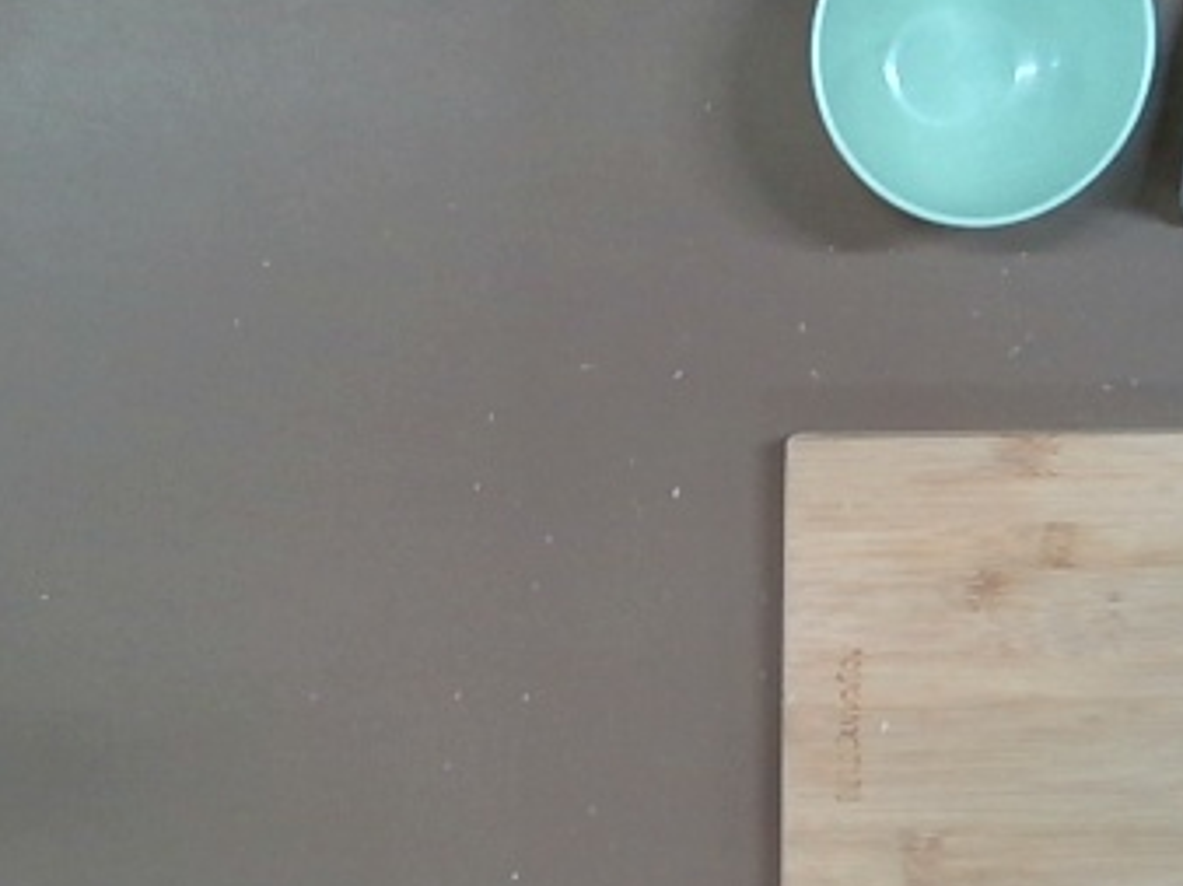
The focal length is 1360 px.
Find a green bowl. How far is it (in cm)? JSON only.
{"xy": [988, 8], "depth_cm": 50.1}
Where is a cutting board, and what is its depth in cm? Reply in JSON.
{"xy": [1072, 684], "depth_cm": 56.5}
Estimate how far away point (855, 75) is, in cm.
50.2
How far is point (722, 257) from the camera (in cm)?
53.8
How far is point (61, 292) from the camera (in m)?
0.540
